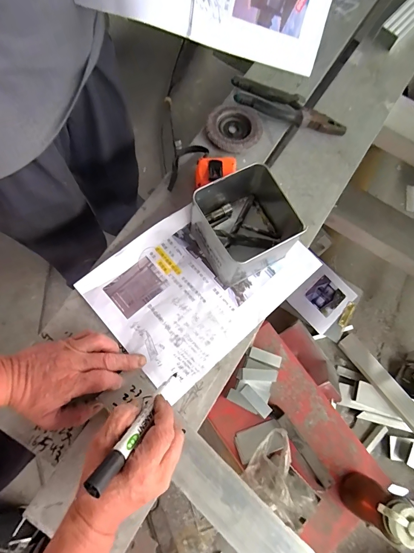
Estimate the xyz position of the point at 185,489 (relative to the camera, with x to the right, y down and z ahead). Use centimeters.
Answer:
(-2.5, 25.4, 38.7)

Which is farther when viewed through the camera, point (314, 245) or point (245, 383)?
point (314, 245)

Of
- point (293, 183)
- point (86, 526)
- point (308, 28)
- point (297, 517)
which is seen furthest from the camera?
point (297, 517)

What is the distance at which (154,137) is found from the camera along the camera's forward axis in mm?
1352

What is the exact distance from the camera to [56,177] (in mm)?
468

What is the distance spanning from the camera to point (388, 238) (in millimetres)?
922

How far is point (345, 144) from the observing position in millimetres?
558

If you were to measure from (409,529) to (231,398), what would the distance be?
1.196 ft

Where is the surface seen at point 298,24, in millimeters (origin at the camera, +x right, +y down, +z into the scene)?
(105, -288, 370)

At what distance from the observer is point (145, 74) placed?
5.441ft

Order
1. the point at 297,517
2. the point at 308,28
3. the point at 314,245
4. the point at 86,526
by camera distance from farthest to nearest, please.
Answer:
the point at 314,245, the point at 297,517, the point at 308,28, the point at 86,526

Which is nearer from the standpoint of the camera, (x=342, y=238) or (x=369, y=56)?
(x=369, y=56)

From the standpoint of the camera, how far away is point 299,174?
0.54m

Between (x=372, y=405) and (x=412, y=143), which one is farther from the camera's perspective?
(x=372, y=405)

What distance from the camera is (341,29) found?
2.153 feet

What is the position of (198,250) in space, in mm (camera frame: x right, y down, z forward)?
(-13, -40, 488)

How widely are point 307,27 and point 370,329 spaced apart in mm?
1040

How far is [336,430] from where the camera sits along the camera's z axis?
74.5 centimetres

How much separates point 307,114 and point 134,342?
0.46m

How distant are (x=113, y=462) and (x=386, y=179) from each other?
147.5cm

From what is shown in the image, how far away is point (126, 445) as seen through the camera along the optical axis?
31.2 centimetres

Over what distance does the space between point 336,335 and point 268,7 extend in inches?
39.49

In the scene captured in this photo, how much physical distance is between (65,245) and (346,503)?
78.0 cm
